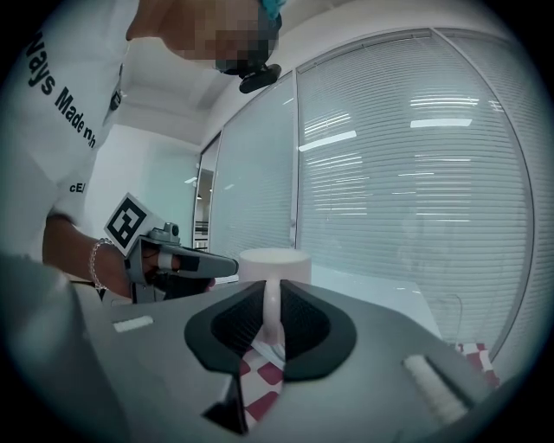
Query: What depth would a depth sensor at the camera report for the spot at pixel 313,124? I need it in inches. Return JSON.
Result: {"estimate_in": 25.4}
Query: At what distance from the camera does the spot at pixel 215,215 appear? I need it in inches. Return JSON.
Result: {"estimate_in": 56.4}
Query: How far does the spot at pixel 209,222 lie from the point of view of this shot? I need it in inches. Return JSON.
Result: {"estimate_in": 61.7}
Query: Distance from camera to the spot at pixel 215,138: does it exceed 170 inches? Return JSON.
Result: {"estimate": false}
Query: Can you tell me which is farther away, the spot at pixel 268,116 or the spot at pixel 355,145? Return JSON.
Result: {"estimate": "spot at pixel 268,116"}
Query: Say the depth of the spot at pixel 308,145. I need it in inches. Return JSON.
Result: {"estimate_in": 26.1}
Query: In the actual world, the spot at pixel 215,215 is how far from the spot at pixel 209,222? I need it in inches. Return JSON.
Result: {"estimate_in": 8.7}
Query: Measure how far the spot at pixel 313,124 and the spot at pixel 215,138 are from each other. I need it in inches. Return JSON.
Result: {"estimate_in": 76.1}
